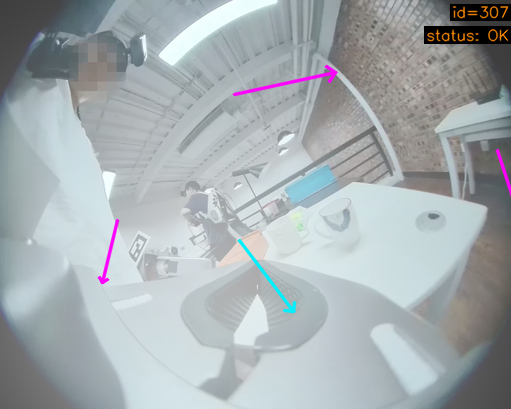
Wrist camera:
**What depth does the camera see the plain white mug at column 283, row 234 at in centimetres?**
around 34.6 centimeters

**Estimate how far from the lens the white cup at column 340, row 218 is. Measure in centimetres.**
around 22.1 centimeters

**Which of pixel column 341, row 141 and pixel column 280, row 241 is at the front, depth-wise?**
pixel column 280, row 241

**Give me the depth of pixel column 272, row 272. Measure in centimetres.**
around 8.2 centimeters

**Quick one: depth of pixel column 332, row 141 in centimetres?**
around 304.0 centimeters

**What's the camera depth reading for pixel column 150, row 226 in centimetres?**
around 306.5 centimeters

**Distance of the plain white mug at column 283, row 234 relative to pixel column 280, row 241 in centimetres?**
around 2.8 centimeters

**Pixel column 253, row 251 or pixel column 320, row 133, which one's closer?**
pixel column 253, row 251

